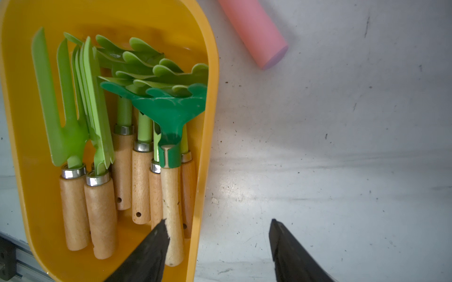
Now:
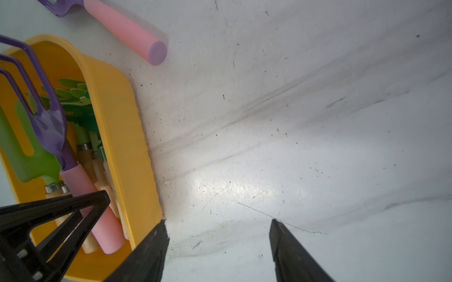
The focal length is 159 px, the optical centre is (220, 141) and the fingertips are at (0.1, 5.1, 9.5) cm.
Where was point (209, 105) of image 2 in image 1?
[304, 139]
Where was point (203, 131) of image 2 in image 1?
[285, 163]
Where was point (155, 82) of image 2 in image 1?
[247, 87]
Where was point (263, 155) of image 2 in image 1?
[341, 210]
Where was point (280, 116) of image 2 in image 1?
[380, 179]
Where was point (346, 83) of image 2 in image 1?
out of view
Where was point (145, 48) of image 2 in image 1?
[270, 49]
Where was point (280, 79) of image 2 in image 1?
[399, 143]
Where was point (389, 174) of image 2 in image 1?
out of view
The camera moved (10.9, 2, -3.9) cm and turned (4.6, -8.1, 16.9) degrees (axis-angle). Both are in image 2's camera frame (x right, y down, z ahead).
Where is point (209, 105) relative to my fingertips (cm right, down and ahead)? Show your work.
Same point in image 1: (304, 139)
Lens distortion: small
With the camera's turn undone = (304, 139) rotated by (-4.6, 8.1, -16.9) degrees = (332, 122)
Parallax in x = 332 − 209 = 123 px
Pixels from centre = 332 − 220 = 112 px
Depth = (focal length × move right − pixels from centre × move ahead) / parallax = (159 × 10.9 − 112 × (-3.9)) / 123 = (1733.1 − (-436.8)) / 123 = 2169.9 / 123 = 17.6 cm
Right of the camera ≈ -1.3 cm
Down from the camera ≈ -3.7 cm
From the fingertips = (right, down, depth) − fingertips = (-1.3, -3.7, 17.6) − (0.1, 5.1, 9.5) = (-1.4, -8.8, 8.1) cm
Between the fingers? no
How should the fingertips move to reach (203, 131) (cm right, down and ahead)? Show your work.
Same point in image 1: (285, 163)
Lens distortion: small
With the camera's turn undone = (285, 163) rotated by (-4.6, 8.1, -16.9) degrees = (320, 153)
Parallax in x = 320 − 203 = 117 px
Pixels from centre = 320 − 220 = 100 px
Depth = (focal length × move right − pixels from centre × move ahead) / parallax = (159 × 10.9 − 100 × (-3.9)) / 117 = (1733.1 − (-390)) / 117 = 2123.1 / 117 = 18.1 cm
Right of the camera = (x − centre x) × depth / focal length = (203 − 220) × 18.1 / 159 = -1.9 cm
Down from the camera = (y − centre y) × depth / focal length = (131 − 141) × 18.1 / 159 = -1.1 cm
From the fingertips = (right, down, depth) − fingertips = (-1.9, -1.1, 18.1) − (0.1, 5.1, 9.5) = (-2.0, -6.2, 8.6) cm
Between the fingers? no
